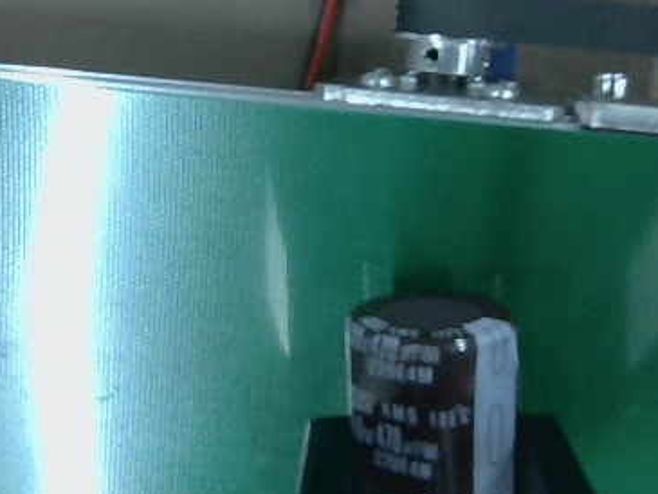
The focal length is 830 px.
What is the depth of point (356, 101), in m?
0.165
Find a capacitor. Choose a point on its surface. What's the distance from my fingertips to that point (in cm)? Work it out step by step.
Where the fingertips would meet: pixel (433, 466), depth ≈ 16.0 cm
Capacitor: pixel (431, 357), depth ≈ 13.4 cm
Ahead = object depth - fingertip depth = 13.4 - 16.0 = -2.6 cm
Right of the fingertips ≈ -0.2 cm
Down from the fingertips ≈ -2.7 cm
Distance = √(ahead² + right² + down²) = √((-2.6)² + (-0.2)² + (-2.7)²) = 3.8 cm
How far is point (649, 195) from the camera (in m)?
0.161
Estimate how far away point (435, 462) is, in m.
0.135
